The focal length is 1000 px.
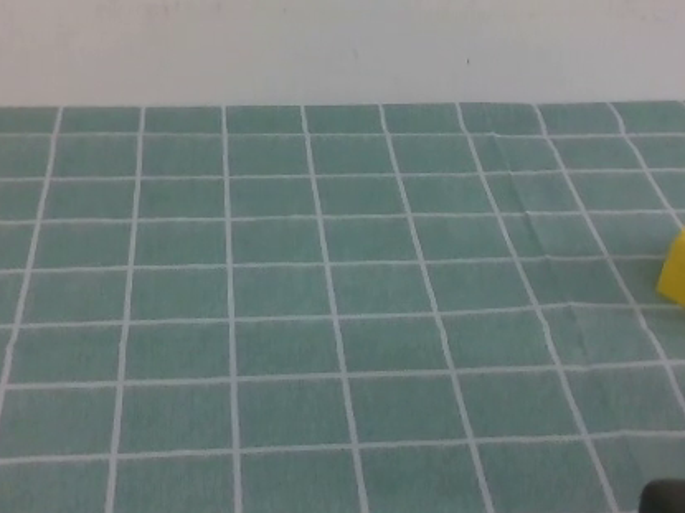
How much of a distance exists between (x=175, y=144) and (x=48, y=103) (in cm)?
9.6

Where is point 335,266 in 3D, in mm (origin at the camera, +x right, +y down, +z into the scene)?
(-4, 5, 534)

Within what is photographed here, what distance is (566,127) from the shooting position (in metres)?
0.67

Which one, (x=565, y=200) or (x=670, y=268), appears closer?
(x=670, y=268)

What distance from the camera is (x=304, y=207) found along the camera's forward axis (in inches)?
22.79

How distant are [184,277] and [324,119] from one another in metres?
0.19

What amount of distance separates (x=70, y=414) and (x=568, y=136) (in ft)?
1.24

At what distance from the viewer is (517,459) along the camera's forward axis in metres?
0.43

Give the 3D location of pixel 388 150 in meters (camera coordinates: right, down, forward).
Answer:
(0.029, -0.066, 0.635)

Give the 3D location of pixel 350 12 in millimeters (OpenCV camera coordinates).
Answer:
(5, -154, 643)

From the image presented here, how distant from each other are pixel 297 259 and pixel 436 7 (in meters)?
0.21

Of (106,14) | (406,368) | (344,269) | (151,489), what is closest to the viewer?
(151,489)

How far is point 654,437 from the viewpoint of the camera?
0.44m

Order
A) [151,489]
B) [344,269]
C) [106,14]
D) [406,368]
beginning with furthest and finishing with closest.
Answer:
[106,14]
[344,269]
[406,368]
[151,489]

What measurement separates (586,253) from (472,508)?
0.656ft

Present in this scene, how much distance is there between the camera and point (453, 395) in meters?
0.46

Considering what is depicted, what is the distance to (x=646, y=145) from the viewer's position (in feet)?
2.15

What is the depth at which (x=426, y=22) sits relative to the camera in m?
0.65

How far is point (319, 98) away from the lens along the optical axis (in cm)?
67.8

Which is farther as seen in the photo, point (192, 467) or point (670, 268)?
point (670, 268)

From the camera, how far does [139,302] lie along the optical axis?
1.644 feet

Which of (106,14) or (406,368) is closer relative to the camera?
(406,368)

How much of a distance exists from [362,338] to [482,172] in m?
0.18
